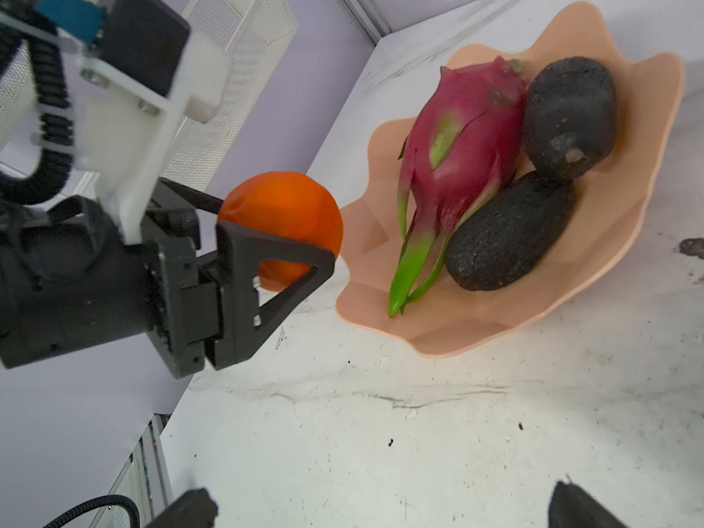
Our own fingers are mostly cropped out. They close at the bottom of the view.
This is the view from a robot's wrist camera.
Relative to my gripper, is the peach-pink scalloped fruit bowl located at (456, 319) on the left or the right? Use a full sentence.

In this image, the peach-pink scalloped fruit bowl located at (456, 319) sits on the gripper's right.

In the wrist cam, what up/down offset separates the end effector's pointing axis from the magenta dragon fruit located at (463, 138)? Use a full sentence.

Measured in the wrist cam image, the magenta dragon fruit located at (463, 138)'s vertical distance from the end effector's aim line is 2.8 in up.

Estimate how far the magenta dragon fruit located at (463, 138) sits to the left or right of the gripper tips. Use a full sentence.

The side offset from the fingertips to the magenta dragon fruit located at (463, 138) works out to 2.3 in right.

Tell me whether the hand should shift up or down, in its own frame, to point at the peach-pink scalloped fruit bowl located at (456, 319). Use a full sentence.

To aim directly at the peach-pink scalloped fruit bowl located at (456, 319), the end effector must shift, in its own frame, down.

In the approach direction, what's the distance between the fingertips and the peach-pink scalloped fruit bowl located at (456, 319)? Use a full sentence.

Measured along the approach axis, the fingertips are short of the peach-pink scalloped fruit bowl located at (456, 319) by 6.0 in.

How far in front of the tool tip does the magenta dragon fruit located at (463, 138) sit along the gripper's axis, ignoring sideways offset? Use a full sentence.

The fingertips would draw level with the magenta dragon fruit located at (463, 138) after a forward move of 8.0 in.

